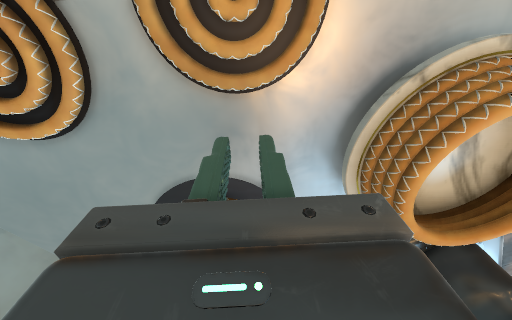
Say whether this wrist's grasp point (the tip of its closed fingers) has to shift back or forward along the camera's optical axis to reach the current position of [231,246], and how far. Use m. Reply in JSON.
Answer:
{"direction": "back", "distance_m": 0.101}

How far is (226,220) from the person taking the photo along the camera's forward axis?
0.228 feet

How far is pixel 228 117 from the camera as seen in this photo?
0.850ft

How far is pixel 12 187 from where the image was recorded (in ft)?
0.987

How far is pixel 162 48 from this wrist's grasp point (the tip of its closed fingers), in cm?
13.4

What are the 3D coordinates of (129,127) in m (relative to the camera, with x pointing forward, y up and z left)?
(0.260, 0.041, 0.161)

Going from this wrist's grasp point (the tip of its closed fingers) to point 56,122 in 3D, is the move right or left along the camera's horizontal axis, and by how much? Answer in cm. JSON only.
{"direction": "left", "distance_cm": 22.0}

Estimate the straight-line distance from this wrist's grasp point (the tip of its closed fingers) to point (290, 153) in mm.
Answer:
141

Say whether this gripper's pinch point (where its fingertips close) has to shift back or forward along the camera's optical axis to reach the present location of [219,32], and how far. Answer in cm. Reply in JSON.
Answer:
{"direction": "forward", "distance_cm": 4.4}

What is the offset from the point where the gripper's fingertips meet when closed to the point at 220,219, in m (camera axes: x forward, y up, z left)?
(-0.093, -0.031, 0.003)

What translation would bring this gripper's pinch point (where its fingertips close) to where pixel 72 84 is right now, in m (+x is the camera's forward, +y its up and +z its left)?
(0.051, 0.069, 0.183)

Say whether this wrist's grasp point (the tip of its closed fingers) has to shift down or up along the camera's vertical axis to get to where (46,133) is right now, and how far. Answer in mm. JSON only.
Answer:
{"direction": "up", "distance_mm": 21}

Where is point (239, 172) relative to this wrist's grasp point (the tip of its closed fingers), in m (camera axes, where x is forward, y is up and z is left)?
(0.141, -0.029, 0.016)

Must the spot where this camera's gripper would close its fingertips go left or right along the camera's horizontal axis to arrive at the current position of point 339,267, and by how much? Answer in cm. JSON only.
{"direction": "right", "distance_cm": 3.1}

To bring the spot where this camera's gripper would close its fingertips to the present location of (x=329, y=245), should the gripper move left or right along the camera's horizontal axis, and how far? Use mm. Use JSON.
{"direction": "right", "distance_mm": 31}

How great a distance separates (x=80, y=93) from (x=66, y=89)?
0.011m

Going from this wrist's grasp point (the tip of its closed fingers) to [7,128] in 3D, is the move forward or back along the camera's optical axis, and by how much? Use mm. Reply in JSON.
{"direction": "forward", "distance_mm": 74}

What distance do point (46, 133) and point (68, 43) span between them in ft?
0.366

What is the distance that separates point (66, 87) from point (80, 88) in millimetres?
11

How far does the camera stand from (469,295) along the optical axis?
0.357 m
